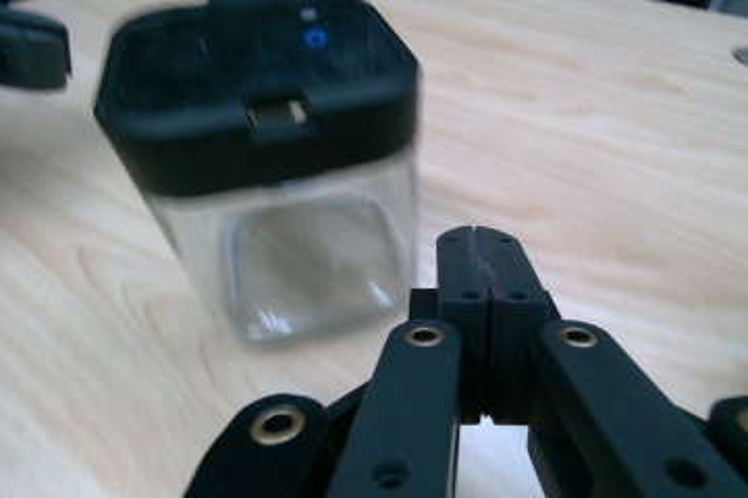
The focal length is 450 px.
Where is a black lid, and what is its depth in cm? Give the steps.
Pixel: (204, 115)
Edges: (97, 115), (415, 66)
Size in pixels = sqrt((415 - 97)^2 + (115 - 66)^2) = 322 px
Real size: about 7.1 cm
Distance from the camera = focal length * real size / size in pixels = 450 * 7.1 / 322 = 9.9 cm
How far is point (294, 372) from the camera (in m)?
0.15
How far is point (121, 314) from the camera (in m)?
0.16
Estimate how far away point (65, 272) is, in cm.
17.5
